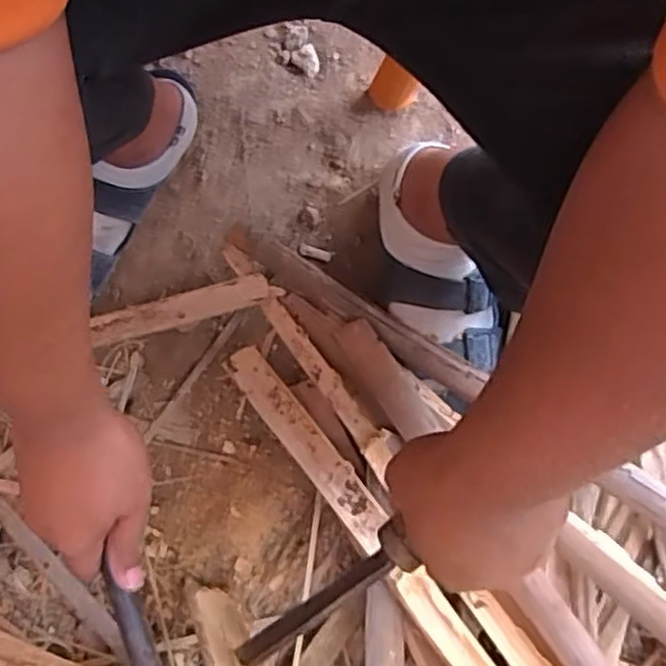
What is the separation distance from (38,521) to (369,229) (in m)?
0.434

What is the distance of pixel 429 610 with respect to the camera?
2.004 ft

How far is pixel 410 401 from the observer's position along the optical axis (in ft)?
2.082

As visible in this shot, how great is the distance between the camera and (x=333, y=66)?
71.6 centimetres

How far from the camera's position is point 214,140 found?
0.680m

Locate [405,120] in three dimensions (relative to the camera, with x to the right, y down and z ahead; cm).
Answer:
(6.7, -22.7, 73.2)

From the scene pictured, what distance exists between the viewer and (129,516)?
0.422m

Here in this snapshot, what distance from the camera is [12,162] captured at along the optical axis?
25.0 cm

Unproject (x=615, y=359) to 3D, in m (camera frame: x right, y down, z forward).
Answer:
(0.100, 0.006, 0.297)

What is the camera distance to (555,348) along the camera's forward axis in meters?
0.315

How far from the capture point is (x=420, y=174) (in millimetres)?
623

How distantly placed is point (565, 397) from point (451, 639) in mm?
359

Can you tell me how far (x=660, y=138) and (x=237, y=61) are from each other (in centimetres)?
50.7

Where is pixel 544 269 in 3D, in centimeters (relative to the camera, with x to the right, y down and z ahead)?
(8.6, -3.2, 33.1)

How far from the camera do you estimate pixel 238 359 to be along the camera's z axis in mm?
634
